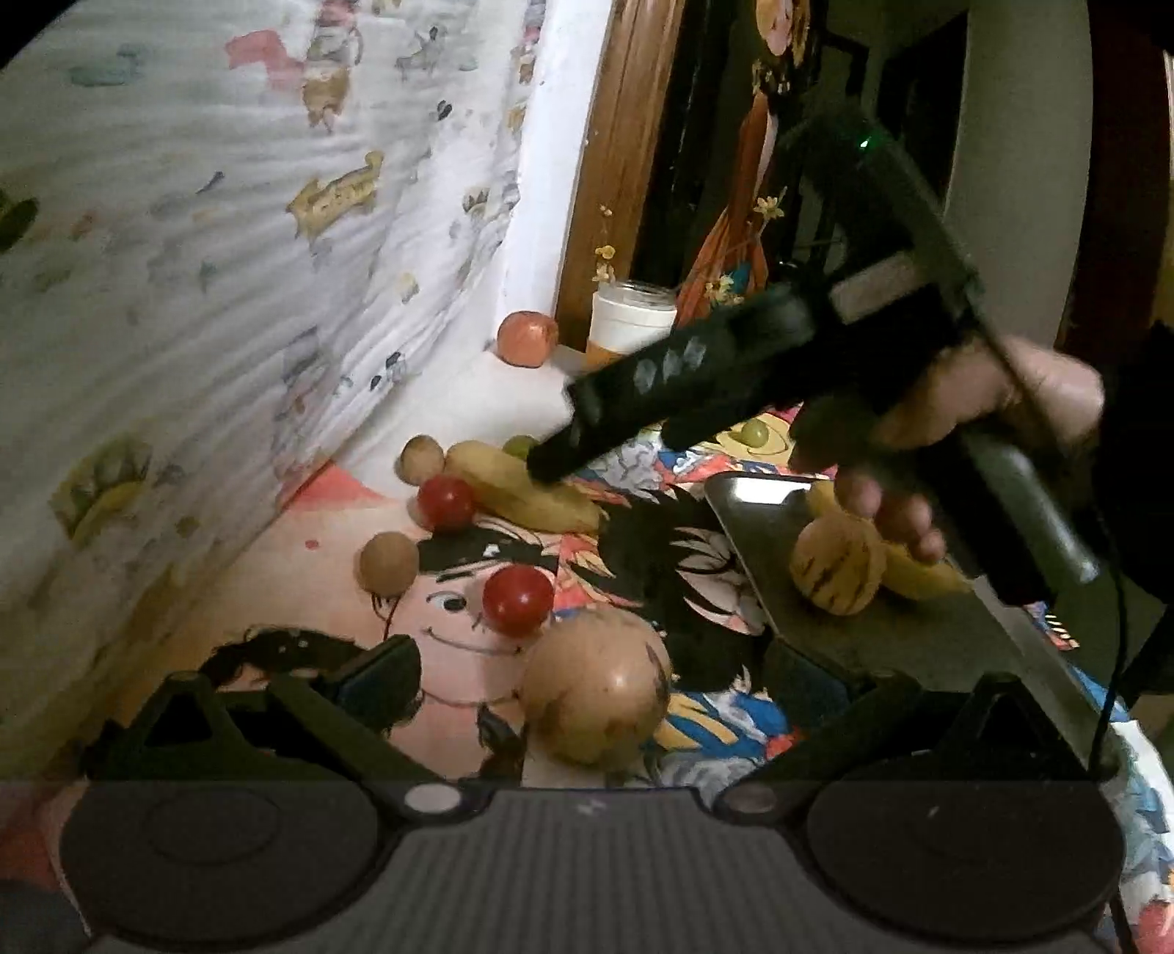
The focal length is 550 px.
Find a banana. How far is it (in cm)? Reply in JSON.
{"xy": [499, 478], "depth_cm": 28.3}
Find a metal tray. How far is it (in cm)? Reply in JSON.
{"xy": [947, 641], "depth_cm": 25.8}
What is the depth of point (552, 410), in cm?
45.9
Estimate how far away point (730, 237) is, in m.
0.984
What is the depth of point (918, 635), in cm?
26.0
